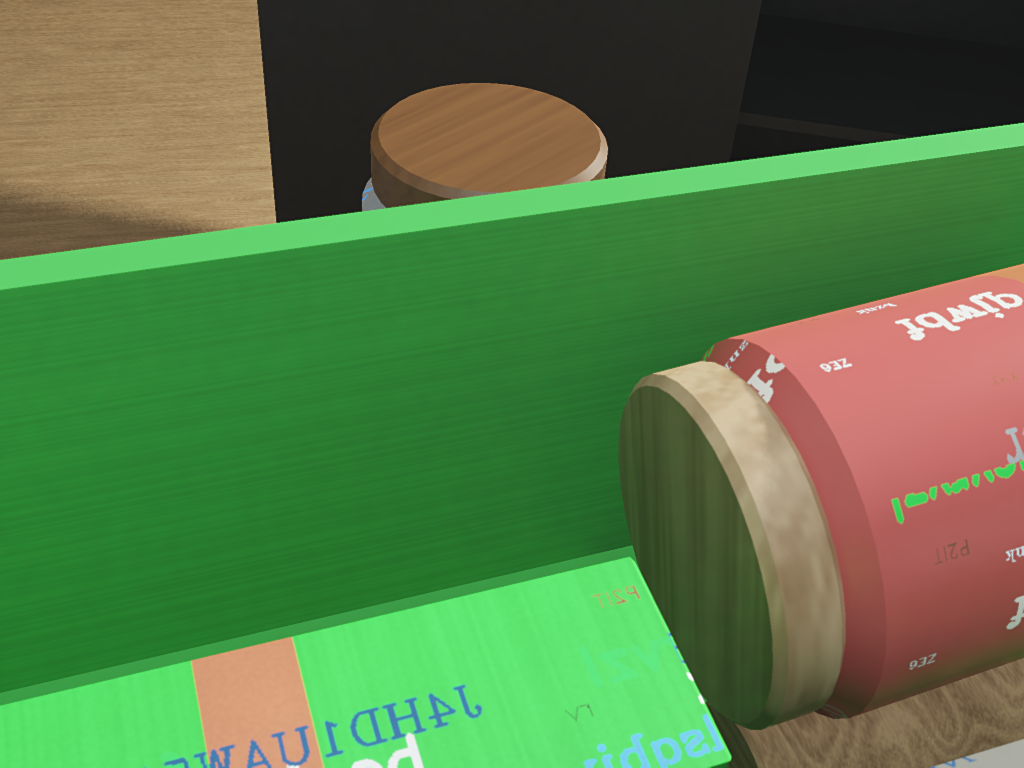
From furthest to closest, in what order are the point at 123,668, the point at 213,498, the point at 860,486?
the point at 123,668
the point at 213,498
the point at 860,486

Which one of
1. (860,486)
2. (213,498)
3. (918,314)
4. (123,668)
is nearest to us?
(860,486)

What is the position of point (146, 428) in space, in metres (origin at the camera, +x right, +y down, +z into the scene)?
(-0.078, 0.009, 0.248)

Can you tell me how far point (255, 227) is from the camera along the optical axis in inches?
9.32

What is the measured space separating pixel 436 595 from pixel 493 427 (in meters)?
0.059

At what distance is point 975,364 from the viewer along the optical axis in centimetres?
22.2

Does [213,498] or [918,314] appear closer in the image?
[918,314]

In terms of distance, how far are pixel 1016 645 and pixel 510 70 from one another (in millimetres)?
856

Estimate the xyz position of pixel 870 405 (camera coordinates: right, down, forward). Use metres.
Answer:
(0.066, 0.004, 0.215)

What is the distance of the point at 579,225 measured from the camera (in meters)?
0.253

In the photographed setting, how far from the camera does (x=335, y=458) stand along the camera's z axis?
0.894 feet

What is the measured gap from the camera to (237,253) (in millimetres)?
229

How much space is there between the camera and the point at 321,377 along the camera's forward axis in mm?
255

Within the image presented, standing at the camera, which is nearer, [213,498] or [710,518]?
[710,518]

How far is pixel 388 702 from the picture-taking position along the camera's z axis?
17.8 centimetres

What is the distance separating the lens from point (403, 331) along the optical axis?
25.5 centimetres

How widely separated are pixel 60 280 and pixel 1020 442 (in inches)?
7.14

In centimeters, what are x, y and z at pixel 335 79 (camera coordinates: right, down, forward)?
(-15.9, -27.5, 105.2)

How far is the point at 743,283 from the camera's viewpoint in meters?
0.281

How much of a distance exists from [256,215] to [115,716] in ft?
6.464

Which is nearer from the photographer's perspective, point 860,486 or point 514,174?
point 860,486

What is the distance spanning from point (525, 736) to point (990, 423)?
0.346 feet

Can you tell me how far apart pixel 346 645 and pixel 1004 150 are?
0.658 feet
